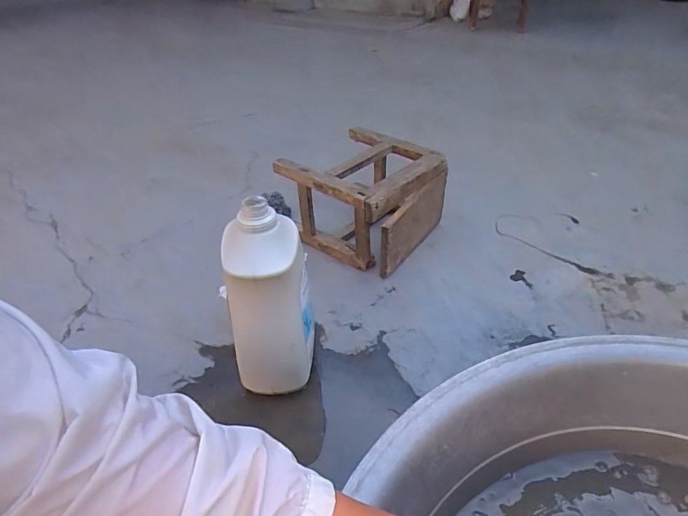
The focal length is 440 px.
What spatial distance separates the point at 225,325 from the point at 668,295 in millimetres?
931

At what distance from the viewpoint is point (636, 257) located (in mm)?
990

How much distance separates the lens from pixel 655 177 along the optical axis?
1.320 m

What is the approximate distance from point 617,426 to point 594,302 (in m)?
0.428

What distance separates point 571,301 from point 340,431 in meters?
0.568

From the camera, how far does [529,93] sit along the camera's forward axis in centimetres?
172.9

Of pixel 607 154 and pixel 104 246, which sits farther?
pixel 607 154

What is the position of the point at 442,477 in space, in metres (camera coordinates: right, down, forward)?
(0.112, 0.247, 0.468)

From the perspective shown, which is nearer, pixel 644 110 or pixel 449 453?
pixel 449 453

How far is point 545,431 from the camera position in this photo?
533mm

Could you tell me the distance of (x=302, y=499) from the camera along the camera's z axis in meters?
0.250

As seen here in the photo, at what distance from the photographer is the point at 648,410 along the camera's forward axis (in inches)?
20.66

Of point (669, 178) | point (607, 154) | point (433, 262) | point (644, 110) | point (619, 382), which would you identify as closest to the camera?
point (619, 382)

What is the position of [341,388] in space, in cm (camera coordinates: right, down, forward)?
(-0.1, 23.3, 76.5)

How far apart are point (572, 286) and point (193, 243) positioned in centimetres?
89.9

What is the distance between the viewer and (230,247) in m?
0.630

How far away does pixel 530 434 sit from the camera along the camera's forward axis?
529 millimetres

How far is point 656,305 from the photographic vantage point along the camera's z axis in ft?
2.896

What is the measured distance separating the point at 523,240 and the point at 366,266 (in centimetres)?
40.8

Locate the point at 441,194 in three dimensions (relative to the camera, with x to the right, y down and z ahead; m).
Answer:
(0.239, -0.149, 1.076)

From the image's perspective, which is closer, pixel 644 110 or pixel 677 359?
pixel 677 359

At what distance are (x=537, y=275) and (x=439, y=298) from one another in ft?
0.784

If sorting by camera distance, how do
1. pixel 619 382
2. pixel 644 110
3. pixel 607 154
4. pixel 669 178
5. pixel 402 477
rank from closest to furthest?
pixel 402 477, pixel 619 382, pixel 669 178, pixel 607 154, pixel 644 110
